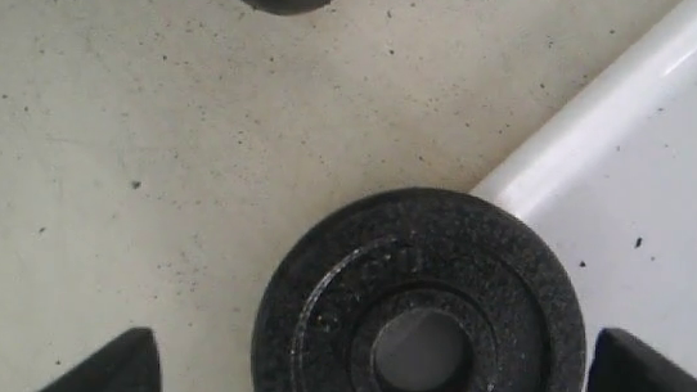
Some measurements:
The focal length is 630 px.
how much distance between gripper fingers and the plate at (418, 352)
6.5 cm
